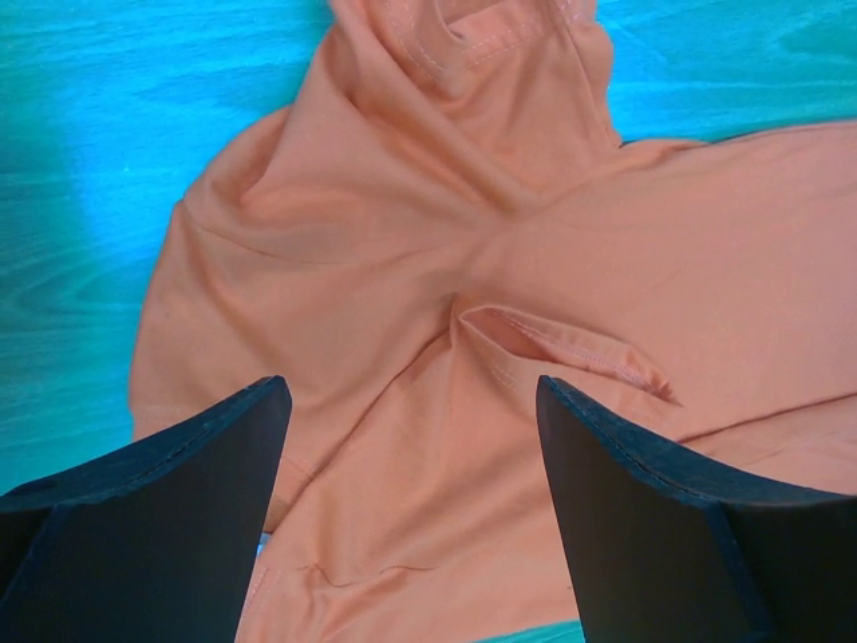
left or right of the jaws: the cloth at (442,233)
right
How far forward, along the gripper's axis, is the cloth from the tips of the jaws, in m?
0.111
